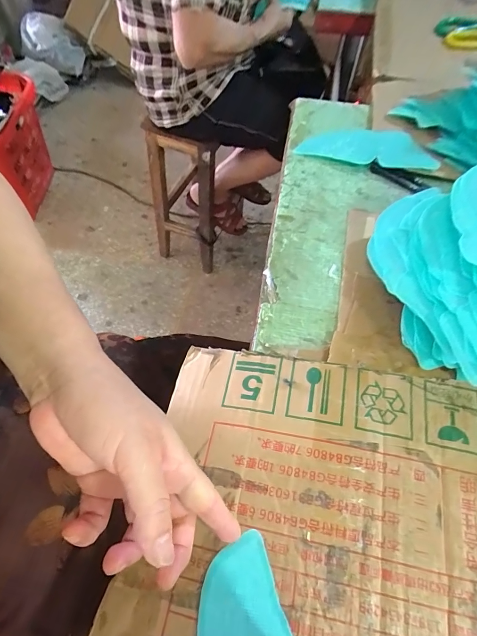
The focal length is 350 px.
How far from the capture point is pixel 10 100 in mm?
1465

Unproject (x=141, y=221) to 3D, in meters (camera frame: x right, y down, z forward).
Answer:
(-0.414, -0.392, 1.545)

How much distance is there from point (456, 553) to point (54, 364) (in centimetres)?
30.2

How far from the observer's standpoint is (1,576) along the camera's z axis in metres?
0.23

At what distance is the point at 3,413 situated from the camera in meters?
0.27

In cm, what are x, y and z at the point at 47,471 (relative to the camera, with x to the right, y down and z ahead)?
(-16.5, 13.2, 27.5)

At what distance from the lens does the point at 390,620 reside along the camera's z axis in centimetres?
21.1

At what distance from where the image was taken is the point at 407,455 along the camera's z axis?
0.28m

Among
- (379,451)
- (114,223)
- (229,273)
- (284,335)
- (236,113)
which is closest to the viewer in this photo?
(379,451)

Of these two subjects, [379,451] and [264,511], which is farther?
[379,451]

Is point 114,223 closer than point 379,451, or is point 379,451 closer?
point 379,451

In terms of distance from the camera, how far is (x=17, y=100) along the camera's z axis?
4.837 ft

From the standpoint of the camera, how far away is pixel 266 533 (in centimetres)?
24.1

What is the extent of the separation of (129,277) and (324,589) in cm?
129.7

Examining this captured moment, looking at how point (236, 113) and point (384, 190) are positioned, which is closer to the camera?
point (384, 190)

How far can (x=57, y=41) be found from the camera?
1990 millimetres

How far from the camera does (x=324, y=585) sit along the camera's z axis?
0.721 ft

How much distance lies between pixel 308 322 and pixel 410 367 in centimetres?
10.3

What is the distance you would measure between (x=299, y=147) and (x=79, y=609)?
0.61m

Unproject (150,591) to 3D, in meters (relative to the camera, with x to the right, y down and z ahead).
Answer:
(-0.063, 0.198, 0.221)

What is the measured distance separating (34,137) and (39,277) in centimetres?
155.5

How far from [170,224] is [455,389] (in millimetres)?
1138

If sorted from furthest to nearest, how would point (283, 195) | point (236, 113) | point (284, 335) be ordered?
point (236, 113) > point (283, 195) > point (284, 335)
